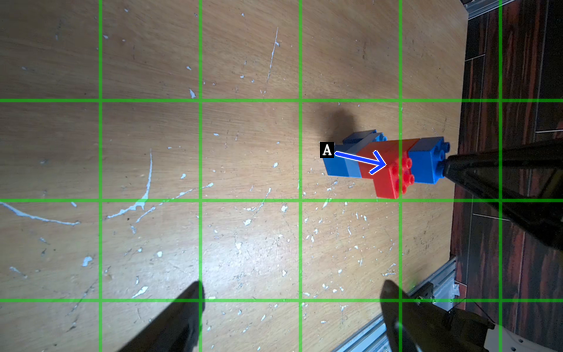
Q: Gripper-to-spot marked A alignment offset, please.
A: 0.092 metres right and 0.013 metres up
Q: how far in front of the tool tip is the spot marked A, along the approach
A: 0.112 metres
